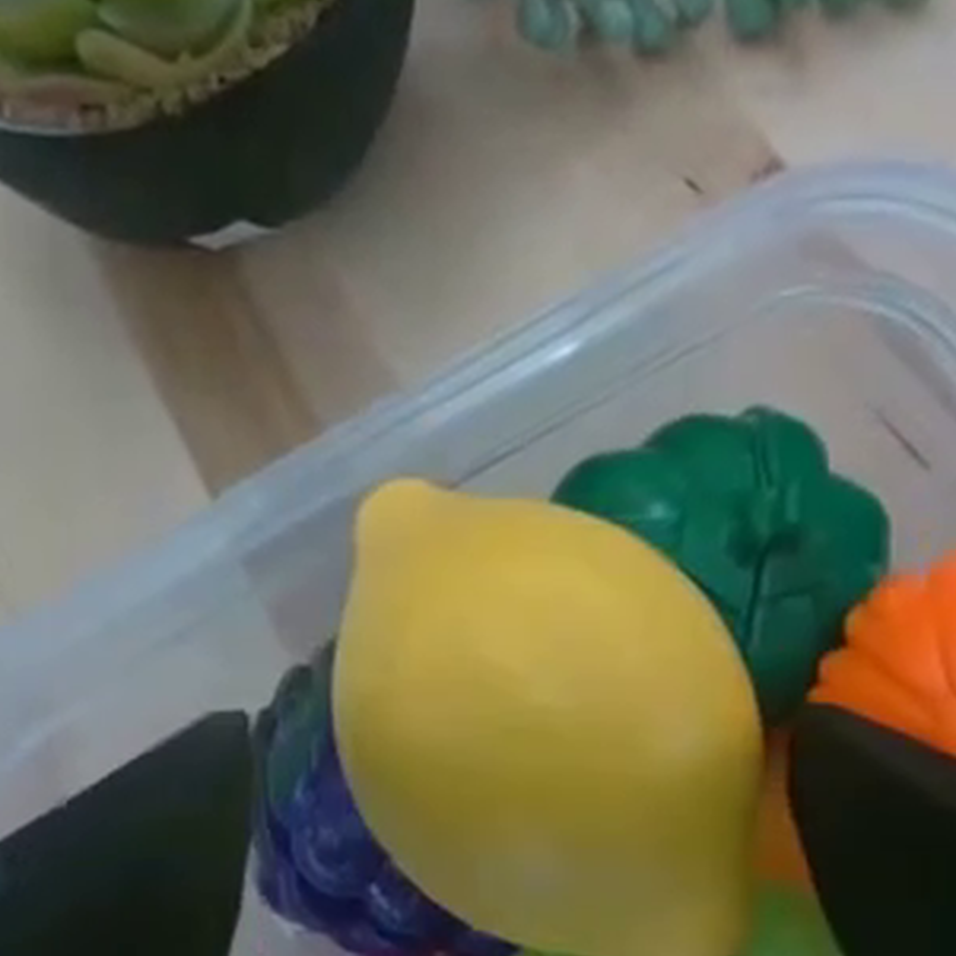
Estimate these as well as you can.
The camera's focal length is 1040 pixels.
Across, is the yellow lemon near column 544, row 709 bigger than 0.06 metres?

no

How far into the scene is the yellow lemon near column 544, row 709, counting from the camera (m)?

0.097 metres or so.

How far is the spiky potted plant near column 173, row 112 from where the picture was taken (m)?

The camera is 0.159 metres from the spiky potted plant near column 173, row 112.

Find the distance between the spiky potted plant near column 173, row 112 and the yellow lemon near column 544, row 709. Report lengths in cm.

My estimate is 11.6 centimetres.

